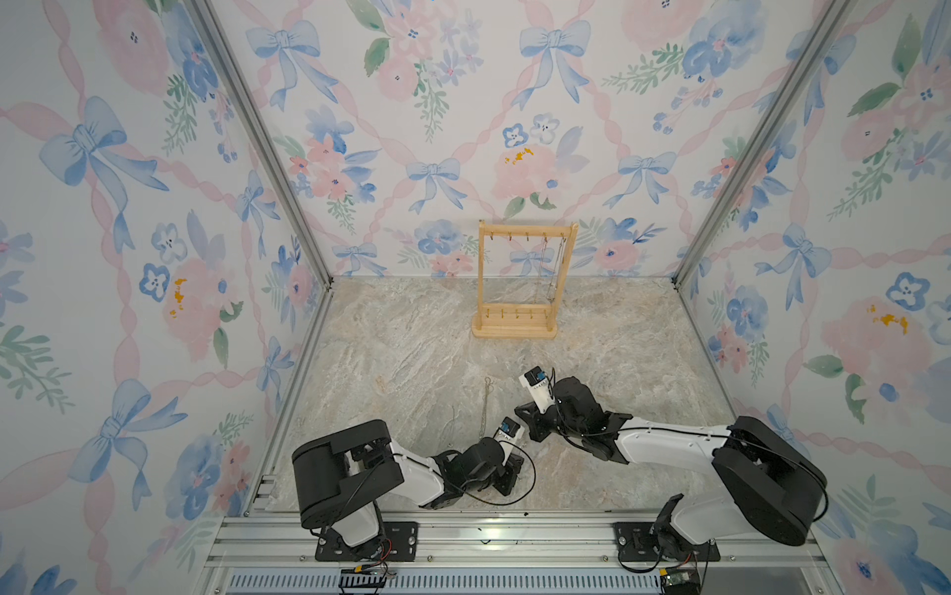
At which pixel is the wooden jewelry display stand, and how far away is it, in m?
(493, 320), 1.113 m
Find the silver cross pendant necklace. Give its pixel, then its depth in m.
(542, 259), 1.243 m
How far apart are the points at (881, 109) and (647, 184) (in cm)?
44.3
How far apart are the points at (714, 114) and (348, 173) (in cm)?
91.6
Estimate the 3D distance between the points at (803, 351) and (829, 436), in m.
0.174
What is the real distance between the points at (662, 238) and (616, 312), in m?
0.268
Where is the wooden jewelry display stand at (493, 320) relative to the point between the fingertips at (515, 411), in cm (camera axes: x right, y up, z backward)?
-4.4, 21.2, -24.0
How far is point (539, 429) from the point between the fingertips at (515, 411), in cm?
10.7
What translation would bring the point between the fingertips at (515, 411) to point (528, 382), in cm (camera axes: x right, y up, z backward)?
2.1, 8.3, 8.3
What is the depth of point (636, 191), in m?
1.027
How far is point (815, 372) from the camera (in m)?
0.764
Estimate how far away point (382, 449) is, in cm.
51.5
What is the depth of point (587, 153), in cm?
95.2
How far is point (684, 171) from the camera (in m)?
0.979
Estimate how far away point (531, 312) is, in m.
1.043
